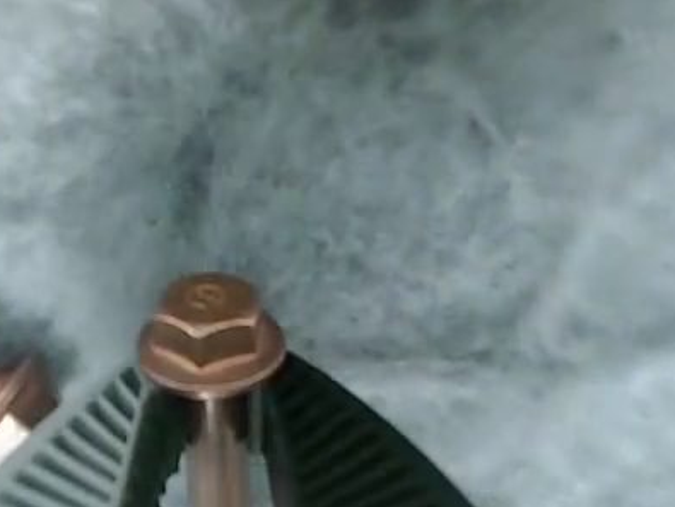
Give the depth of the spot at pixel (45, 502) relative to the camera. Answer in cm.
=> 8.6 cm, roughly.
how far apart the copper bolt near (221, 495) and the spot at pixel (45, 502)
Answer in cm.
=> 4.1 cm
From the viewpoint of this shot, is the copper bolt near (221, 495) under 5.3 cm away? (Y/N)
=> N
